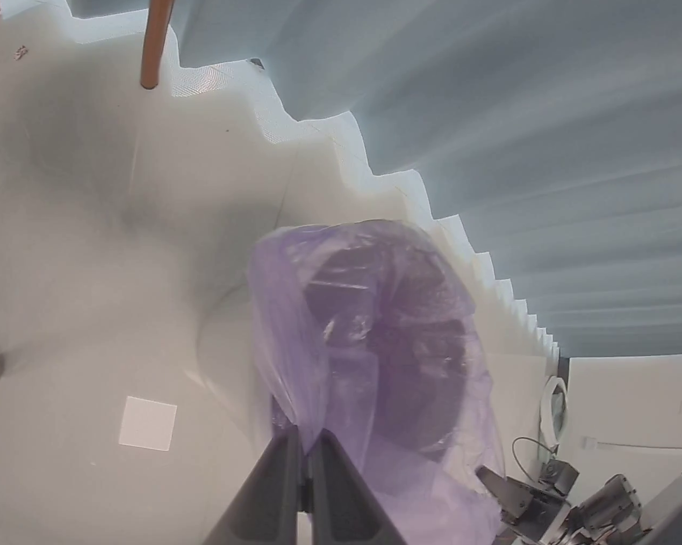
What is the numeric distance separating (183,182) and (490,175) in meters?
0.561

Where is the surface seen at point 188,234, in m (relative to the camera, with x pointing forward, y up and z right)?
(0.330, 0.053, -0.197)

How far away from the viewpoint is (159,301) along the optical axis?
296 mm

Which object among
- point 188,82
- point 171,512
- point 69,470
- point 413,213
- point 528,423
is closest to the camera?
point 69,470

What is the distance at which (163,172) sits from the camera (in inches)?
12.41

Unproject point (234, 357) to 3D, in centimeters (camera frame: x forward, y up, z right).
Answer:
(34.4, -11.5, -14.2)

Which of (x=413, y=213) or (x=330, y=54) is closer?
(x=330, y=54)

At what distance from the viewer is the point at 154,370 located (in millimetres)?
278

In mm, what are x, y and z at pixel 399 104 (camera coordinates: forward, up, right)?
(441, 288, 107)

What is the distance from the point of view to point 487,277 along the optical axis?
92.1cm

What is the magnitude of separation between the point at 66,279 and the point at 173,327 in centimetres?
14.4

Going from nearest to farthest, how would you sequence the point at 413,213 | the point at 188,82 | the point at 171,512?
the point at 171,512, the point at 188,82, the point at 413,213

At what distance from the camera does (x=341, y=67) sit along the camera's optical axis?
32.9 cm

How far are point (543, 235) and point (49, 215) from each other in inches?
38.09

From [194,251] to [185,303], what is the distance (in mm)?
70

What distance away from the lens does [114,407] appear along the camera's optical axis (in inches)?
9.37

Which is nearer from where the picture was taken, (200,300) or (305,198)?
(200,300)

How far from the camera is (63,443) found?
187mm

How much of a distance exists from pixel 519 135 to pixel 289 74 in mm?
401

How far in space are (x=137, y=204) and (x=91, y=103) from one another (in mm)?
173

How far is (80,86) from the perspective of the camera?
0.787ft

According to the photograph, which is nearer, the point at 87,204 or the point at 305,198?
the point at 87,204

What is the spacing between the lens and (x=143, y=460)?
0.245 meters
